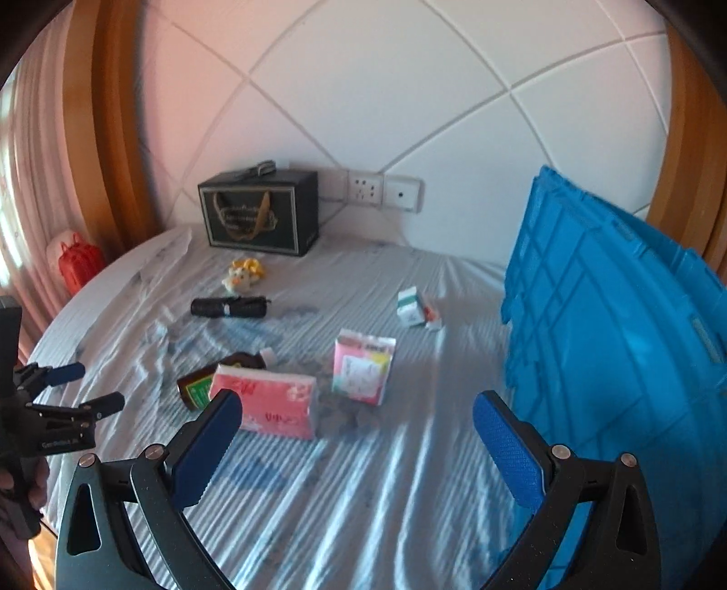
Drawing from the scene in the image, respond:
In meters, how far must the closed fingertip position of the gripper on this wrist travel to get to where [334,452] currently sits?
0.204

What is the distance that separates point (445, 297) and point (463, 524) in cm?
38.8

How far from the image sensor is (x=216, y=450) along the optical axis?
8.0cm

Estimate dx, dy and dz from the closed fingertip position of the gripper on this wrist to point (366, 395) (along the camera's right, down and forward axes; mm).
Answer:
(8, 68, 197)

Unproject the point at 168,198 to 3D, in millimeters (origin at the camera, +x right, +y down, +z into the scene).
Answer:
(-623, -358, 720)

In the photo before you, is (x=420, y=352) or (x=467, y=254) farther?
(x=467, y=254)

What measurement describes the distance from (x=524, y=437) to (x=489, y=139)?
0.590m

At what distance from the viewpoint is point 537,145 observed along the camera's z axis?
0.430m

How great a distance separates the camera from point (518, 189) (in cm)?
50.9

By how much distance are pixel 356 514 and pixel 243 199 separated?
59.5cm

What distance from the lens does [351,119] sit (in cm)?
50.4

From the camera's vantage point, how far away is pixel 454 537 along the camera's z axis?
0.206 m

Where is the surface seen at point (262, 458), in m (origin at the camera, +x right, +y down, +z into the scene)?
(-0.109, 0.170, 0.273)

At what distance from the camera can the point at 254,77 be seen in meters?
0.459

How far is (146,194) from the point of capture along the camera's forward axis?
689 millimetres

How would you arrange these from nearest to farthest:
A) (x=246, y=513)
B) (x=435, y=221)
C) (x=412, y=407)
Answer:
(x=246, y=513) → (x=412, y=407) → (x=435, y=221)

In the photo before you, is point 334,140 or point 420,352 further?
point 334,140

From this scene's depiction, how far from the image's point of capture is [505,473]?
0.077 metres

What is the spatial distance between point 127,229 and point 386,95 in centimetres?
88.3

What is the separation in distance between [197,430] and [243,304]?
0.392 metres

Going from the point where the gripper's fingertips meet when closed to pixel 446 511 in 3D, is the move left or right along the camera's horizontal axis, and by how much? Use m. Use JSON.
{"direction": "right", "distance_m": 0.092}

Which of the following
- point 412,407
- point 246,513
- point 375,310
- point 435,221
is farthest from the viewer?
point 435,221

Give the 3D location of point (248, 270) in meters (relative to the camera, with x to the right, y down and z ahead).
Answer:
(-0.216, -0.073, 0.521)

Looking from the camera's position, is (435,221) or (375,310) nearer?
(375,310)

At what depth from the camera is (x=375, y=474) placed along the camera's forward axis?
0.270m

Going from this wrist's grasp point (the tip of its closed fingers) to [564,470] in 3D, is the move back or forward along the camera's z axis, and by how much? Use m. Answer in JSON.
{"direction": "back", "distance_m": 0.076}

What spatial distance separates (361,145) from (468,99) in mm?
253
